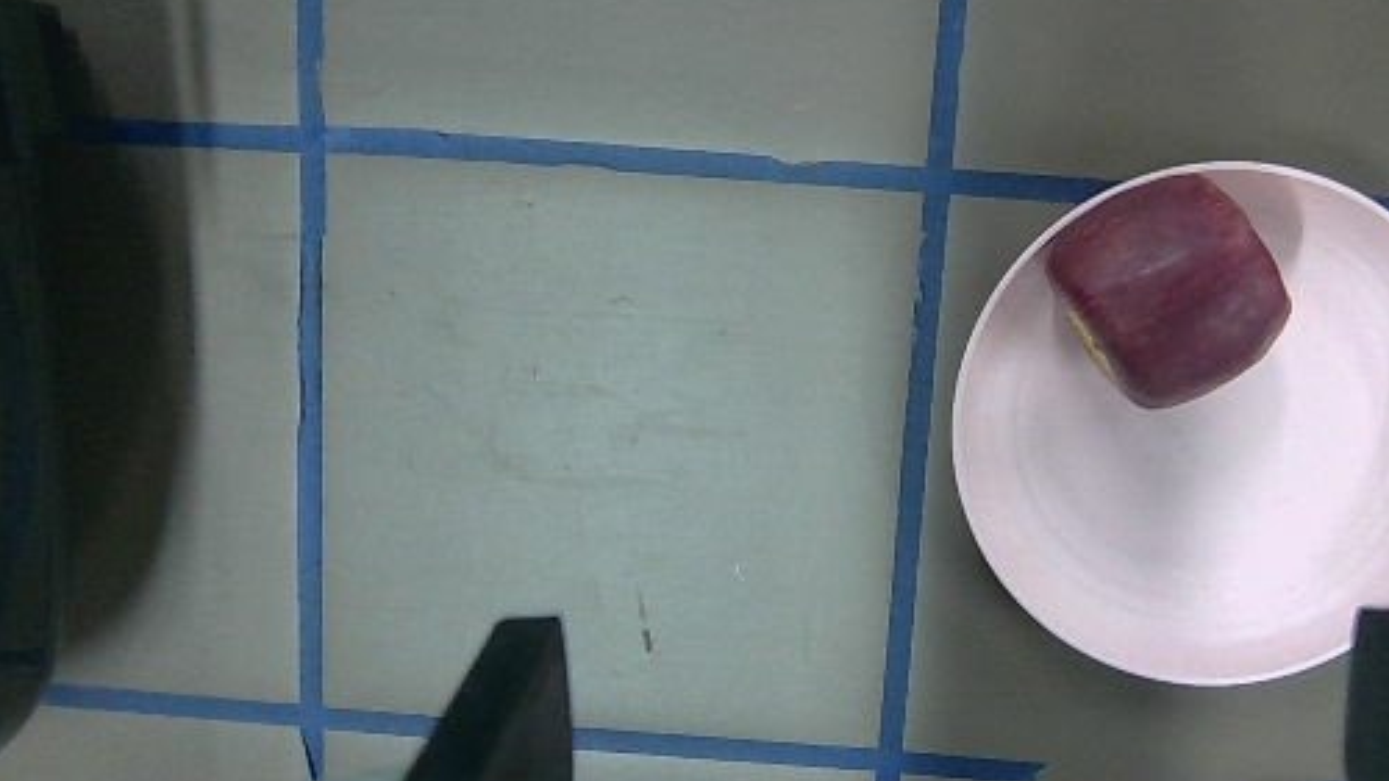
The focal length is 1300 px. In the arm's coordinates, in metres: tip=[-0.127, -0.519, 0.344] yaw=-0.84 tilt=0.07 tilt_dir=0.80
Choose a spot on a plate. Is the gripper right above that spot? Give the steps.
Plate: at (1201, 543)
Where the gripper would land: (916, 307)
Offset right in the picture ≈ 0.109 m
Offset up in the picture ≈ -0.094 m
Picture right, in the arm's axes = (cos(yaw), sin(yaw)) = (cos(-0.84), sin(-0.84)) = (0.667, -0.745)
Picture up, in the arm's axes = (-sin(yaw), cos(yaw)) = (0.745, 0.667)
Move = offset right × picture right + offset up × picture up = 0.109 × (0.667, -0.745) + (-0.094) × (0.745, 0.667) = (0.003, -0.144) m
New position = tip + move = (-0.127, -0.519) + (0.003, -0.144) = (-0.124, -0.663) m
Distance to move = √(0.003² + (-0.144)²) = 0.144 m
Lined up (within 0.02 m)? 0.144 ≥ 0.02, so no
